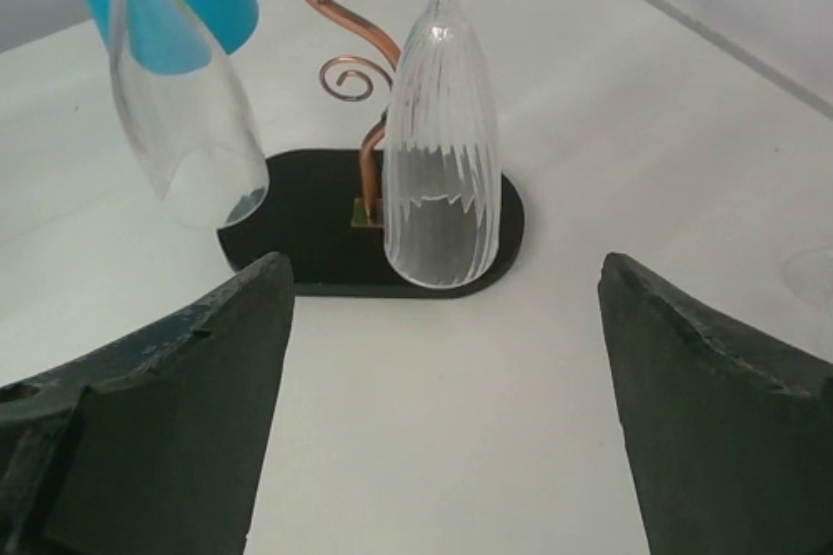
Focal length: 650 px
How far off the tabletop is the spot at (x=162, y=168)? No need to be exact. 17 centimetres.
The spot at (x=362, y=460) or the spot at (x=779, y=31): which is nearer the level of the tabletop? The spot at (x=362, y=460).
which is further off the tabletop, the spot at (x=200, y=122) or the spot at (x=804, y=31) The spot at (x=200, y=122).
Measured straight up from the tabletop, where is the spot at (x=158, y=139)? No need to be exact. 19 centimetres.
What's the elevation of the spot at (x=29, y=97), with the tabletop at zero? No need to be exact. 0 centimetres.
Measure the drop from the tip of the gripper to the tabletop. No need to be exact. 27 centimetres.
